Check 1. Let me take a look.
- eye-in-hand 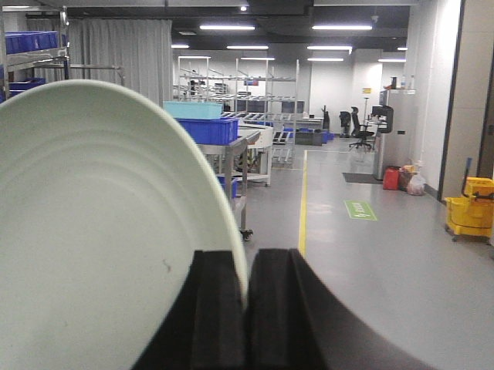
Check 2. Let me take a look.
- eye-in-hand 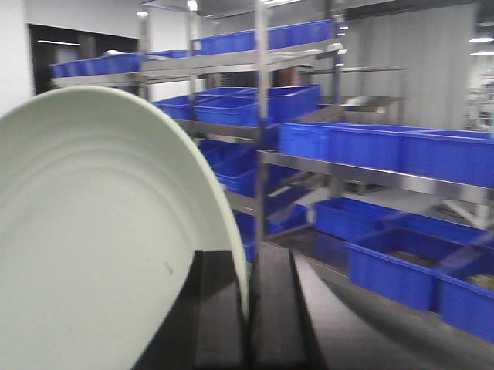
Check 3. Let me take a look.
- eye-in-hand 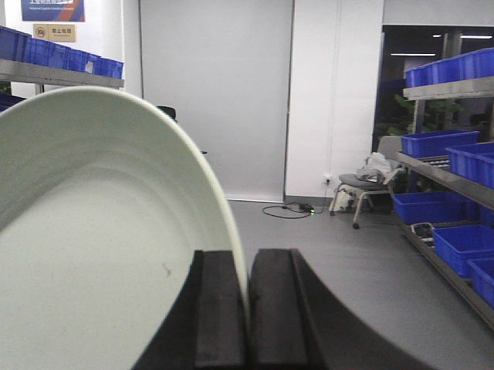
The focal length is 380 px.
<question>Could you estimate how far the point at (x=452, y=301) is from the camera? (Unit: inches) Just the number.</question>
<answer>80.4</answer>
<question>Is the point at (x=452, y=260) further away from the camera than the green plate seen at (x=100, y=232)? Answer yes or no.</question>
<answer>yes</answer>
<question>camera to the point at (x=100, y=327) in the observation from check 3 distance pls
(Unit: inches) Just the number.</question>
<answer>6.5</answer>
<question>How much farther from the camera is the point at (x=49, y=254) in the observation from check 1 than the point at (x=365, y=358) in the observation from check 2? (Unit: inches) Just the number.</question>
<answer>4.3</answer>
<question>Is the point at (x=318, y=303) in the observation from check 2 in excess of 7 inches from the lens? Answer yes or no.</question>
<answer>no</answer>
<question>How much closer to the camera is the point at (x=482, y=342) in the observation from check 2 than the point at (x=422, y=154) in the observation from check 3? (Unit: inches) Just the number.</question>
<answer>59.5</answer>
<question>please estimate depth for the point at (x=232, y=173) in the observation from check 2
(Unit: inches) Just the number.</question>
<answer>102.8</answer>
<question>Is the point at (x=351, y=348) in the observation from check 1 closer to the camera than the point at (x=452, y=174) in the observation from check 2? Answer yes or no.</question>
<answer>yes</answer>
